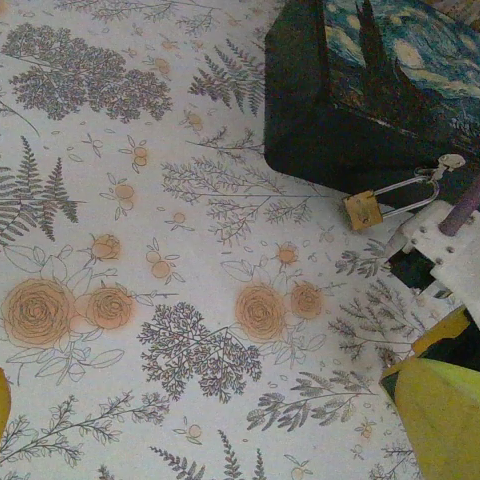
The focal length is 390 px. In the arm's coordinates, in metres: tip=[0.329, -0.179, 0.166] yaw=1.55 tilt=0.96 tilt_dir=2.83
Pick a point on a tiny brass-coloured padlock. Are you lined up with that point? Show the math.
Tiny brass-coloured padlock: at (361, 210)
Going straight down, the gripper lands at: (104, 409)
Gap right in the picture ≈ 0.196 m
Gap up in the picture ≈ 0.153 m
Picture right, in the arm's axes = (cos(yaw), sin(yaw)) = (cos(1.55), sin(1.55)) = (0.021, 1.000)
Picture up, in the arm's axes = (-sin(yaw), cos(yaw)) = (-1.000, 0.021)
Move = gap right * picture right + gap up * picture up = 0.196 * (0.021, 1.000) + 0.153 * (-1.000, 0.021) = (-0.149, 0.199) m
Target = tip + move = (0.329, -0.179) + (-0.149, 0.199) = (0.180, 0.020) m
Distance to move = sqrt((-0.149)^2 + 0.199^2) = 0.249 m
Lined up (within 0.02 m)? 0.249 >= 0.02, so no
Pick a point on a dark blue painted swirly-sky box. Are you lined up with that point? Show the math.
Dark blue painted swirly-sky box: at (341, 111)
Going straight down, the gripper lands at: (104, 409)
Gap right in the picture ≈ 0.129 m
Gap up in the picture ≈ 0.183 m
Picture right, in the arm's axes = (cos(yaw), sin(yaw)) = (cos(1.55), sin(1.55)) = (0.021, 1.000)
Picture up, in the arm's axes = (-sin(yaw), cos(yaw)) = (-1.000, 0.021)
Move = gap right * picture right + gap up * picture up = 0.129 * (0.021, 1.000) + 0.183 * (-1.000, 0.021) = (-0.180, 0.133) m
Target = tip + move = (0.329, -0.179) + (-0.180, 0.133) = (0.149, -0.046) m
Distance to move = sqrt((-0.180)^2 + 0.133^2) = 0.224 m
Lined up (within 0.02 m)? 0.224 >= 0.02, so no
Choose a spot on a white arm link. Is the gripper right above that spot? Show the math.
White arm link: at (471, 260)
Going straight down, the gripper lands at: (104, 409)
Gap right in the picture ≈ 0.153 m
Gap up in the picture ≈ 0.062 m
Picture right, in the arm's axes = (cos(yaw), sin(yaw)) = (cos(1.55), sin(1.55)) = (0.021, 1.000)
Picture up, in the arm's axes = (-sin(yaw), cos(yaw)) = (-1.000, 0.021)
Move = gap right * picture right + gap up * picture up = 0.153 * (0.021, 1.000) + 0.062 * (-1.000, 0.021) = (-0.059, 0.154) m
Target = tip + move = (0.329, -0.179) + (-0.059, 0.154) = (0.270, -0.025) m
Distance to move = sqrt((-0.059)^2 + 0.154^2) = 0.165 m
Lined up (within 0.02 m)? 0.165 >= 0.02, so no
